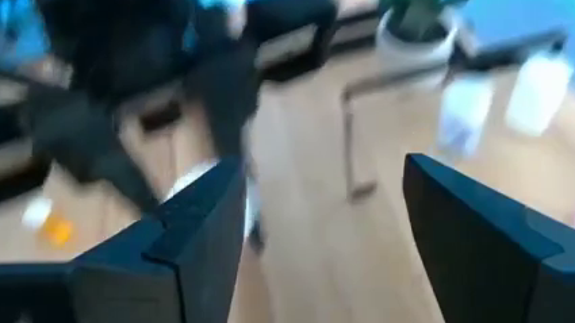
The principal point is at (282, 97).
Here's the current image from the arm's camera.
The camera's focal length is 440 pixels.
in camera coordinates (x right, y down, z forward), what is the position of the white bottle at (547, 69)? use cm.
[19.1, -2.1, 32.4]
